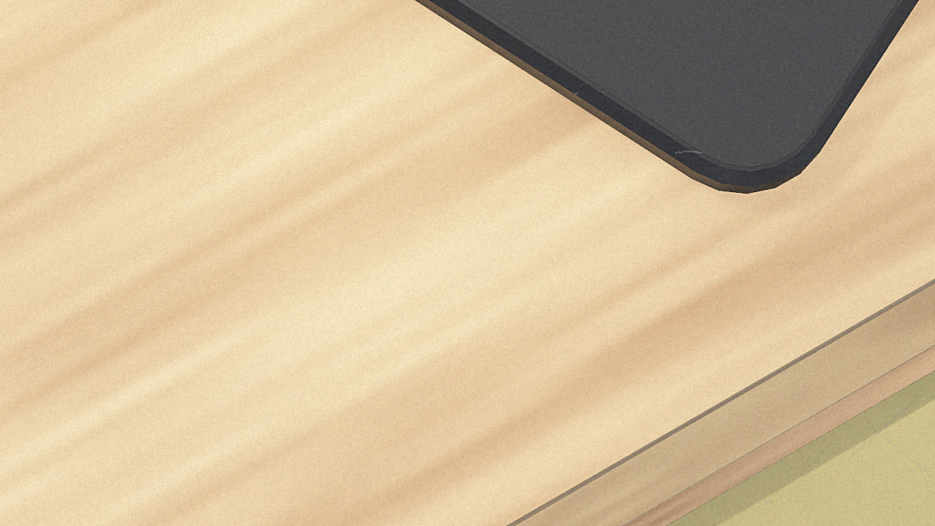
Depth to the point at x=763, y=446, please. Give it in millimeters.
=> ~920 millimetres.
What's the depth to the point at x=804, y=423 in millimeters?
=> ~921 millimetres.
The point at x=454, y=415 — depth in millimeters?
=> ~353 millimetres.
What's the range from the camera to the point at x=743, y=269 in millimeters?
=> ~355 millimetres.
Range to the point at x=231, y=84 in millimeters?
=> ~359 millimetres.
Depth-wise, which is further back, the point at x=900, y=342 or the point at x=36, y=410?
=> The point at x=900, y=342.
Taking depth into account, what's the distance between the point at x=231, y=84 and the point at x=743, y=269 in millimeters?
=> ~63 millimetres.
